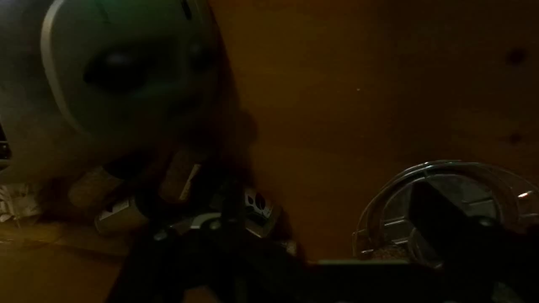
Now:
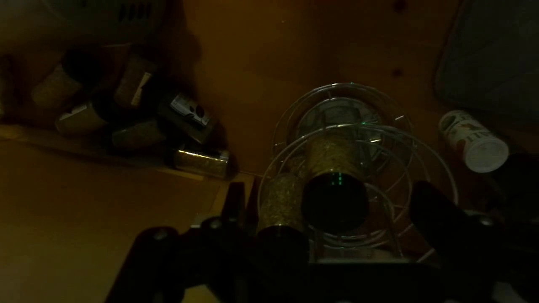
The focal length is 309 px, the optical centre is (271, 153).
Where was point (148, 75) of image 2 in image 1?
[197, 166]
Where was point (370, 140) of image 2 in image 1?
hidden
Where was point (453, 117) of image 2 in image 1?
out of view
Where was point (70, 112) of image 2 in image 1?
[110, 210]
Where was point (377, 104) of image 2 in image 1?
[490, 180]
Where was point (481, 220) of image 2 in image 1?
on the gripper
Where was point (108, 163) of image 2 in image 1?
hidden
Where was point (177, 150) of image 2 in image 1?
hidden
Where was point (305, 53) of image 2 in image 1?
[388, 124]
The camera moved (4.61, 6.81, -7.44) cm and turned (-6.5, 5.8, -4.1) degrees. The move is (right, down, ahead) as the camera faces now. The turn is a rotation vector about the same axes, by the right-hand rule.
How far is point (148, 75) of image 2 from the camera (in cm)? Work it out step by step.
Same point in image 1: (197, 166)
Lens distortion: small
With the camera's turn undone = (197, 166) rotated by (6.5, -5.8, 4.1) degrees = (163, 124)
Parallax in y = 124 − 75 = 49 px
Pixels from centre = 124 − 153 = -29 px
Depth = (focal length × move down − pixels from centre × move ahead) ÷ parallax = (309 × 6.81 − (-29) × (-7.44)) ÷ 49 = (2104.29 − 215.76) ÷ 49 = 1888.53 ÷ 49 = 38.5 cm
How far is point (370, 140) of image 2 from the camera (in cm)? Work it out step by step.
Same point in image 1: hidden, so can't triangulate
Depth by eye ≈ 42.7 cm
